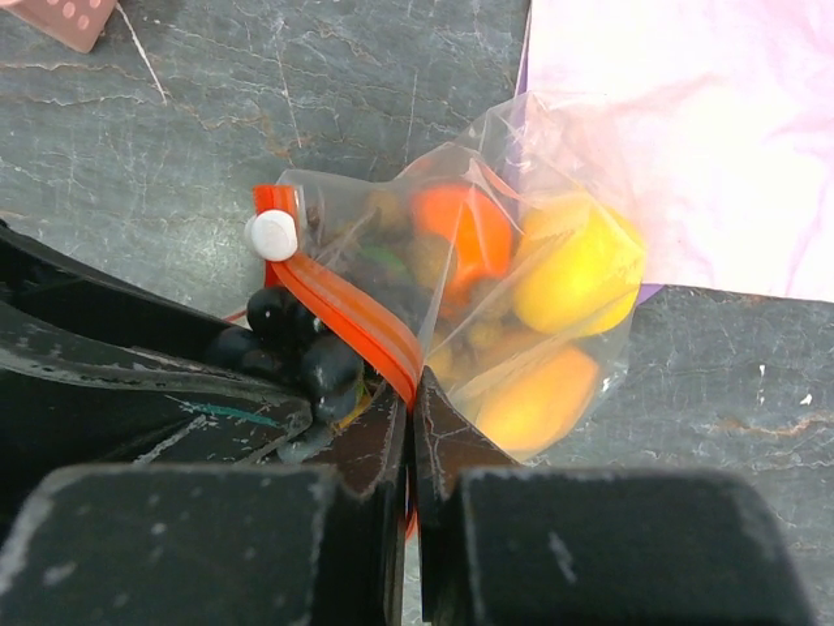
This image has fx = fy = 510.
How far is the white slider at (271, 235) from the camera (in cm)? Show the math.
Physical size ≈ 1.5 cm
Endpoints: (246, 240), (295, 232)
Size in the image = √((295 - 246)² + (240 - 232)²) = 50 px
Distance = focal length × physical size / size in the image = 510 × 1.5 / 50 = 15.3 cm
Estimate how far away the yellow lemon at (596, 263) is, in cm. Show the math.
Physical size ≈ 7.8 cm
Endpoints: (515, 260), (644, 266)
Size in the image = √((644 - 515)² + (266 - 260)²) = 129 px
Distance = focal length × physical size / size in the image = 510 × 7.8 / 129 = 30.8 cm
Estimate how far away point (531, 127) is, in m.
0.34
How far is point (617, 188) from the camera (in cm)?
35.0
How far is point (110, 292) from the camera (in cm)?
14.0
